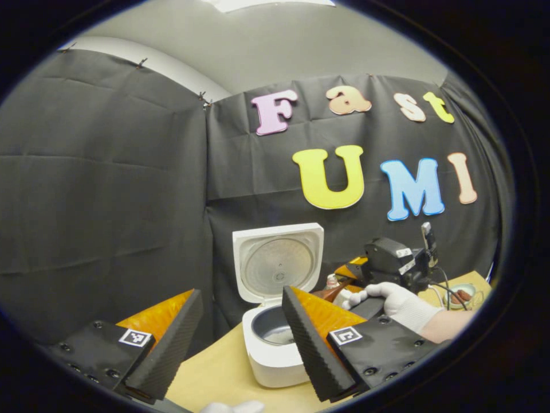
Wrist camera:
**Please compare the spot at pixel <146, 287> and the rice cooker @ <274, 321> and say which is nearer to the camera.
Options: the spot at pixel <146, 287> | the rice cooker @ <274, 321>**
the rice cooker @ <274, 321>

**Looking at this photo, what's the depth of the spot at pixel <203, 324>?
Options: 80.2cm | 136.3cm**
80.2cm

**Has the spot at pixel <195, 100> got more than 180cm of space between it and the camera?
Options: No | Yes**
No

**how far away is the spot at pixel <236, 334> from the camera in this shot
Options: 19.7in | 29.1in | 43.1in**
19.7in

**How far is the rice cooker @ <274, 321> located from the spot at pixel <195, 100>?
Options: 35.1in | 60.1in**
60.1in

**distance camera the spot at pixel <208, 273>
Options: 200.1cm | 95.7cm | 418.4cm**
95.7cm

